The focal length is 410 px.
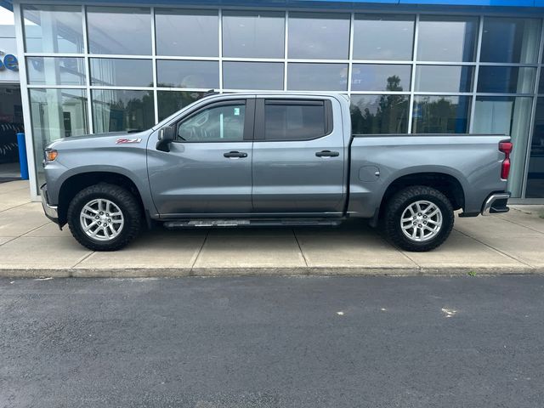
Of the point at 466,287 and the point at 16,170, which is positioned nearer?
the point at 466,287

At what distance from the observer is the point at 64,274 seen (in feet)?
15.8

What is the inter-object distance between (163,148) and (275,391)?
11.4 feet

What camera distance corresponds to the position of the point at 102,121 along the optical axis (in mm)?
9195

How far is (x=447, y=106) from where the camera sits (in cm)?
932

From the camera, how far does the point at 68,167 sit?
5195 millimetres

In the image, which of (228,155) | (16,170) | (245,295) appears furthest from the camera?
(16,170)

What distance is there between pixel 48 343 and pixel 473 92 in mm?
9403

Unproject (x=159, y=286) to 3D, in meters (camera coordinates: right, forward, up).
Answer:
(-1.26, 4.57, -0.92)

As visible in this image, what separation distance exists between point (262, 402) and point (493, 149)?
455cm

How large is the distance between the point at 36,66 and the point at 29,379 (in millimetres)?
8204

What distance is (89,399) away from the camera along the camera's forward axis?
262cm

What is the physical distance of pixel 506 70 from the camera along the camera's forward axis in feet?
30.2

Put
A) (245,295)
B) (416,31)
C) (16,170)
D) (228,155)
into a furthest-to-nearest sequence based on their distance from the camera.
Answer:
(16,170)
(416,31)
(228,155)
(245,295)

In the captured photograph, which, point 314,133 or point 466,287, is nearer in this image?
point 466,287

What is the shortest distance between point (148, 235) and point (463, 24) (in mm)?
8135

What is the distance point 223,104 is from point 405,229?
118 inches

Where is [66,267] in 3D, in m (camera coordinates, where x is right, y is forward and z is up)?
(-2.46, 4.88, -0.76)

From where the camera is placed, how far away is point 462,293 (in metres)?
4.39

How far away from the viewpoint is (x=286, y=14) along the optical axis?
29.1ft

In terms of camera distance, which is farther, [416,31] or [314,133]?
[416,31]

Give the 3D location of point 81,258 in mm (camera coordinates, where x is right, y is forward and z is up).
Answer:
(-2442, 5211, -702)

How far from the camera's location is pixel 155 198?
5.29 metres
